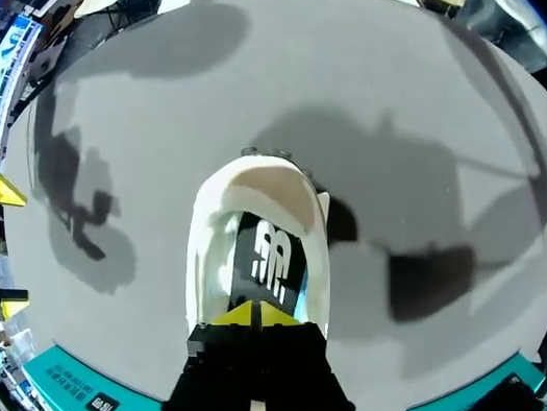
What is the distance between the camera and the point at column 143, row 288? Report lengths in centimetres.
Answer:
21.1cm
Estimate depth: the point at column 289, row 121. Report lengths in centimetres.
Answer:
19.0cm
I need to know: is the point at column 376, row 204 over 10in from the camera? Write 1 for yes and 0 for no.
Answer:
0
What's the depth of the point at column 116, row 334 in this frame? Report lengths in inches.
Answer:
8.7in
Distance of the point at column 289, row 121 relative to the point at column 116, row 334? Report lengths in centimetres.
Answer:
35.9cm
